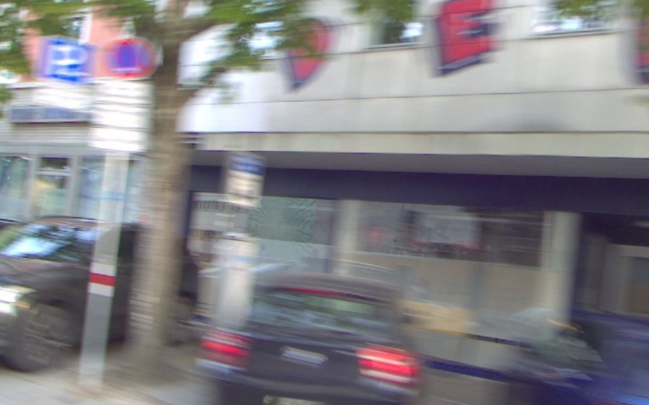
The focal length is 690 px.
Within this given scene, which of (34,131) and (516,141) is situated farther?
(34,131)

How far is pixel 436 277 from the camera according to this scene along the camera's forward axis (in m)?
10.9

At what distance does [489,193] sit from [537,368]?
5.27m

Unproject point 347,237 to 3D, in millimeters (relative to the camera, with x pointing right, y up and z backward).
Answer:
(429, -609, -12179)

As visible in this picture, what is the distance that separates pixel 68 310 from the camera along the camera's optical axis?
8067mm

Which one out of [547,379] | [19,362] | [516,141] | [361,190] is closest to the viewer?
[547,379]

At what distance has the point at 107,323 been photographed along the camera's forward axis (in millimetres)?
8852

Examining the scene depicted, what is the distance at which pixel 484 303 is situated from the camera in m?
10.4

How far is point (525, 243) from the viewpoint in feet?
50.7

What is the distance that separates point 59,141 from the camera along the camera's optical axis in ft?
56.2

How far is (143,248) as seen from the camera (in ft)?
25.4

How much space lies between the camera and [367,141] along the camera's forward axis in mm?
10093

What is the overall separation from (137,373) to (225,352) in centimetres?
247

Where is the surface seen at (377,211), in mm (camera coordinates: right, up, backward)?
(1072, -197, -13783)

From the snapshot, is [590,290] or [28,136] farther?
[28,136]

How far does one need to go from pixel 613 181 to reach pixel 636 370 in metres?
6.08

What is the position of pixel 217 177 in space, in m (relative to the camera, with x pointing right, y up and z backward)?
(-2.10, 0.45, -13.92)

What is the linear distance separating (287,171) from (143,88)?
5830 mm

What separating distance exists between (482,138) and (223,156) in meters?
5.07

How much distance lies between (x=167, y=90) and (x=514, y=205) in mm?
5335

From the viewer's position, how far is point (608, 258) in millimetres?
11065

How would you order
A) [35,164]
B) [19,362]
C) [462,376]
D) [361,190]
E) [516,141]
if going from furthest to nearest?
[35,164] → [361,190] → [462,376] → [516,141] → [19,362]

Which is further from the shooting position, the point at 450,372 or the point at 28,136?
the point at 28,136
